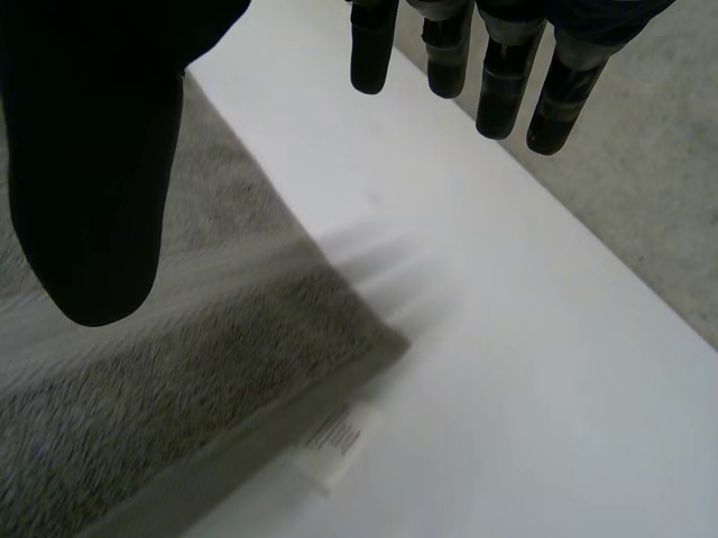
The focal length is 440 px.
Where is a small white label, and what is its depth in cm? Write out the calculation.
Location: (325, 453)
Endpoints: (318, 425), (357, 454)
Size in the image = √((357 - 318)² + (454 - 425)²) = 49 px
Physical size ≈ 2.2 cm
Depth = focal length · physical size / size in the image = 440 · 2.2 / 49 = 19.8 cm
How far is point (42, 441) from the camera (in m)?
0.142
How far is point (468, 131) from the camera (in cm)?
57.6
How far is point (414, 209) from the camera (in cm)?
36.7
